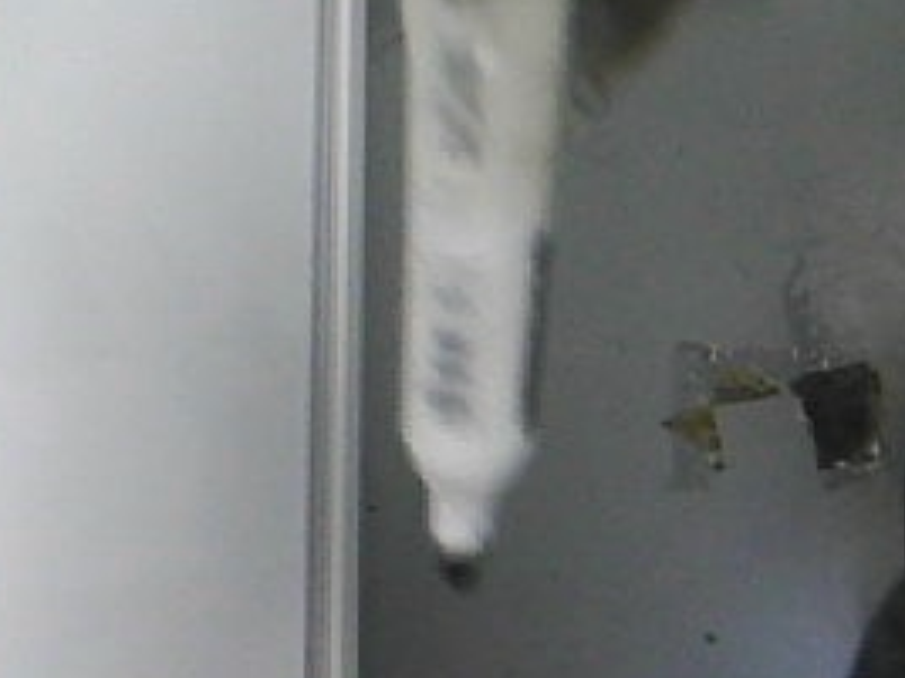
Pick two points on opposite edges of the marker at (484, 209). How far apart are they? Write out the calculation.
True size ≈ 1.4 cm
Edges: (406, 209), (548, 209)
Size in pixels = 548 − 406 = 142 px
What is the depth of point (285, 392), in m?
0.426
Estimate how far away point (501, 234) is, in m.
0.162
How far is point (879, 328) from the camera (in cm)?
113.9
